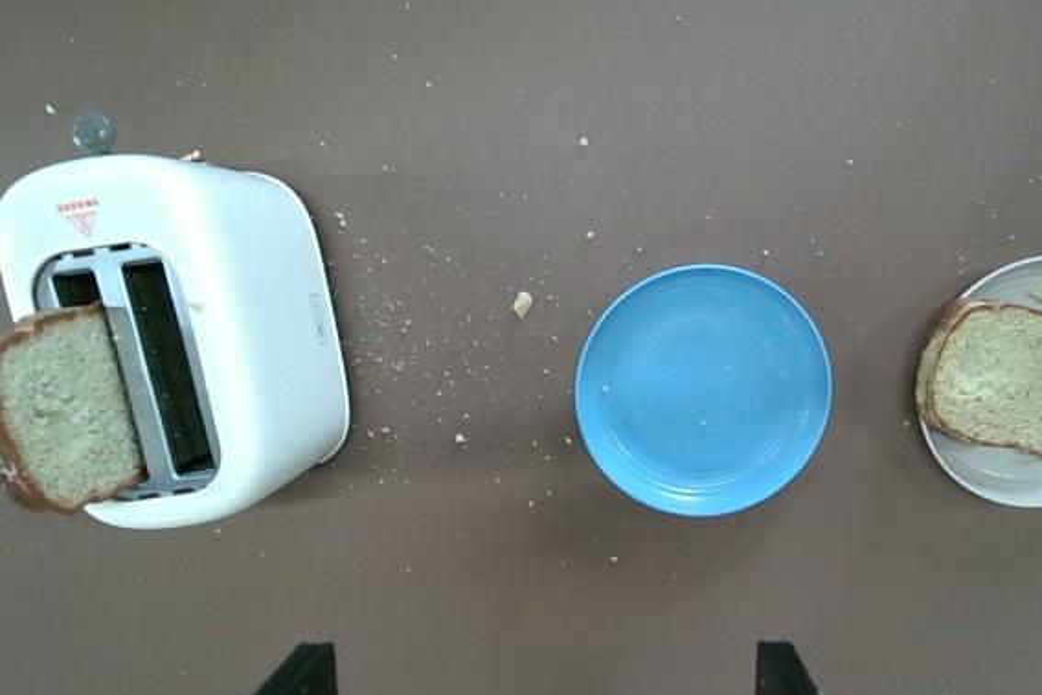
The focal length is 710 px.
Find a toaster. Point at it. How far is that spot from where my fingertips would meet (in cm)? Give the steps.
Where the fingertips would meet: at (549, 658), depth ≈ 16.4 cm
Toaster: at (197, 256), depth ≈ 40.2 cm
Forward = object depth - fingertip depth = 40.2 - 16.4 = 23.8 cm
Right of the fingertips ≈ -21.5 cm
Down from the fingertips ≈ -13.7 cm
Distance = sqrt(forward^2 + right^2 + down^2) = sqrt(23.8^2 + (-21.5)^2 + (-13.7)^2) = 34.9 cm
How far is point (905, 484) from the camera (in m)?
0.582
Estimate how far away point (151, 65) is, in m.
0.535
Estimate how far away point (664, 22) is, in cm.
52.3
